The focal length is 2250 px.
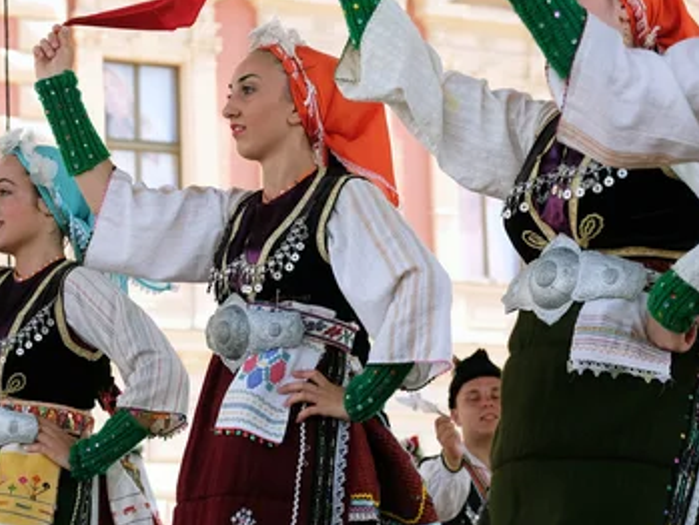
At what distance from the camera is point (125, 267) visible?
193 inches

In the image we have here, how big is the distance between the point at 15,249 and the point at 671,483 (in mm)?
2192

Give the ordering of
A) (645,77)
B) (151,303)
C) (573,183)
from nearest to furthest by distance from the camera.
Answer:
(645,77)
(573,183)
(151,303)

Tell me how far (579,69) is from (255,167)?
11926 mm

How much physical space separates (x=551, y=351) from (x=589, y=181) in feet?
1.01

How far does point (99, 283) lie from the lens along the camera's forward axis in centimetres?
520

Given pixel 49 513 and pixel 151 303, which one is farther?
pixel 151 303

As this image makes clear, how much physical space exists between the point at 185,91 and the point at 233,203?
10460mm

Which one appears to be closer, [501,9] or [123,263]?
[123,263]

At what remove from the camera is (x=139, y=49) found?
50.0ft

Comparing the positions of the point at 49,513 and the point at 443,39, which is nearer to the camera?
the point at 49,513

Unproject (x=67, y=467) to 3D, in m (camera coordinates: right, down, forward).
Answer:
(-0.64, 0.47, 5.10)

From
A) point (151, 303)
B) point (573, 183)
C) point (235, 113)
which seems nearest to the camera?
point (573, 183)

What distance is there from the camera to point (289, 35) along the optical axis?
489 centimetres

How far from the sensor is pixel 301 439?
450 cm

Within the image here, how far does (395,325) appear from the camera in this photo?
4413 mm

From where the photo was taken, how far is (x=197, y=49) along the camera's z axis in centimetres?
1527

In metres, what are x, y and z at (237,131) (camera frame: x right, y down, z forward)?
(-0.24, -0.28, 4.82)

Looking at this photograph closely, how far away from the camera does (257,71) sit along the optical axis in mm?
4835

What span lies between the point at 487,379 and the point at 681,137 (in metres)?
4.10

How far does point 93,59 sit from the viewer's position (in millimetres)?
15019

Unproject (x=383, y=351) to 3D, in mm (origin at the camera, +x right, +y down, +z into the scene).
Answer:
(67, 175, 4402)

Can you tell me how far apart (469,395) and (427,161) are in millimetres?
8565
